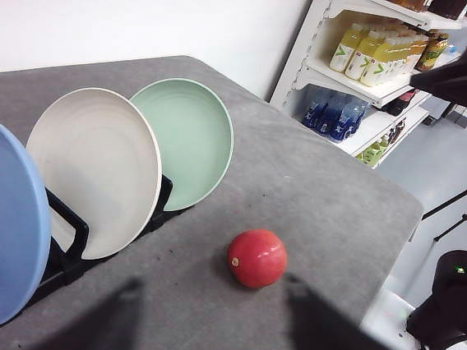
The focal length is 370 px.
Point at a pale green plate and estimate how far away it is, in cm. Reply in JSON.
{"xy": [188, 118], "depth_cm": 57.7}
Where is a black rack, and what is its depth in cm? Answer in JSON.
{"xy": [66, 267], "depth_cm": 43.2}
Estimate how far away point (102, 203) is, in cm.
46.8
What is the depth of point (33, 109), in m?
0.684
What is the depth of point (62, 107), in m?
0.471
